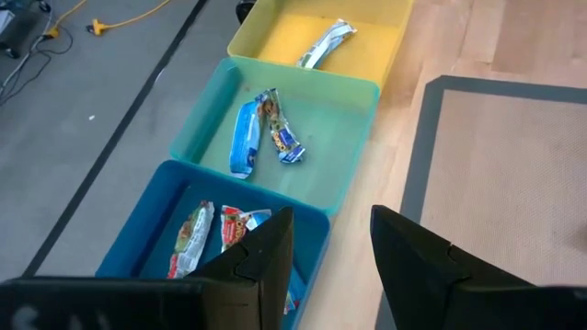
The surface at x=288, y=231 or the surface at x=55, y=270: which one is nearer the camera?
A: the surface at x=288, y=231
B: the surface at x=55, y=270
A
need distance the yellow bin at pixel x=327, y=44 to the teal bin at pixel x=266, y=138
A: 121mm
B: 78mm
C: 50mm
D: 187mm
D
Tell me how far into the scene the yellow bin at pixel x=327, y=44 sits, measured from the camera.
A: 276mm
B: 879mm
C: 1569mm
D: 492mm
D
